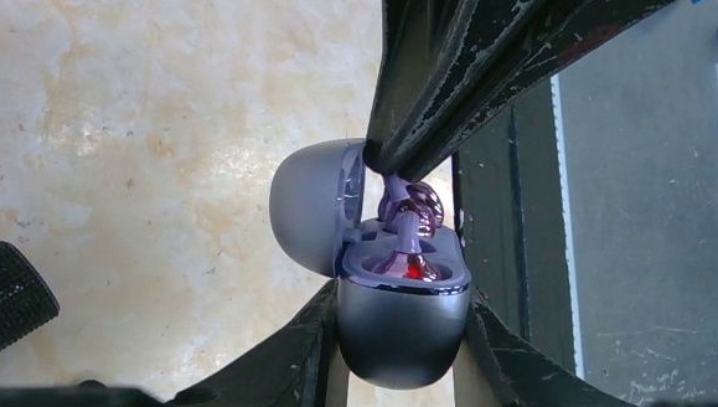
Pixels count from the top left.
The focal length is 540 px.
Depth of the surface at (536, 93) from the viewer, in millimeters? Estimated at 473 mm.
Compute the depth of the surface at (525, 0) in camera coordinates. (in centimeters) The depth is 9.2 cm.
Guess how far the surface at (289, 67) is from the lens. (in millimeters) Close to 352 mm.
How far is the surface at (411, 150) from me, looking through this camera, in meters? Roughly 0.125 m.
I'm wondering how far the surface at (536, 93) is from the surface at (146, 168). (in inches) It's about 13.2 in.
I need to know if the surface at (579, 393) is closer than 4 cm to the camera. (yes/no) no
